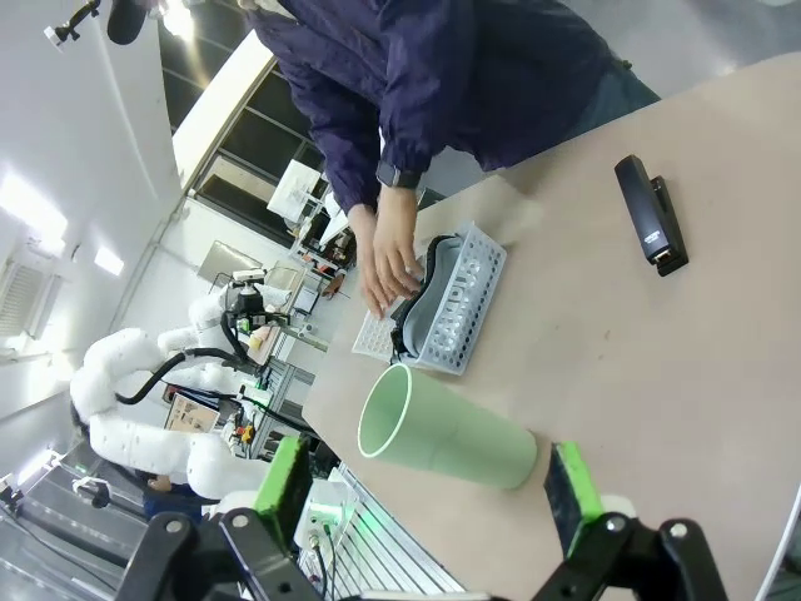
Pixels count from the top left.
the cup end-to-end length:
17.3 cm.
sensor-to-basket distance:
61.0 cm.
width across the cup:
7.2 cm.
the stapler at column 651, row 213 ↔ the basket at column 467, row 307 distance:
29.9 cm.
